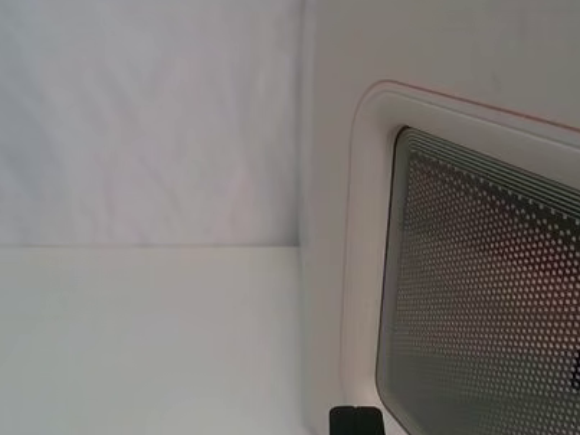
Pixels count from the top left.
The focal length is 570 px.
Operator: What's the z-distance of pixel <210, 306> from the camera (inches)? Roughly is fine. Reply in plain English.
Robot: Looking through the camera, pixel <210, 306> is about 19 inches away.
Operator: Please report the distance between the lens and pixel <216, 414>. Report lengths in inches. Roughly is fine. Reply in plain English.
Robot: Pixel <216, 414> sits 15 inches from the camera.
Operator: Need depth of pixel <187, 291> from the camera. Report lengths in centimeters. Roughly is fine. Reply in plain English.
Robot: Looking through the camera, pixel <187, 291> is about 50 centimeters away.
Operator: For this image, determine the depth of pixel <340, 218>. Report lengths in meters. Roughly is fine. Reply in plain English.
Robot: Seen from the camera, pixel <340, 218> lies at a depth of 0.26 meters.
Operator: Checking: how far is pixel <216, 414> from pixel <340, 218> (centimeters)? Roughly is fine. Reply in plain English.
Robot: The straight-line distance between pixel <216, 414> and pixel <340, 218> is 18 centimeters.
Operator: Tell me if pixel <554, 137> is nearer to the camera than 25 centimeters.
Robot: Yes
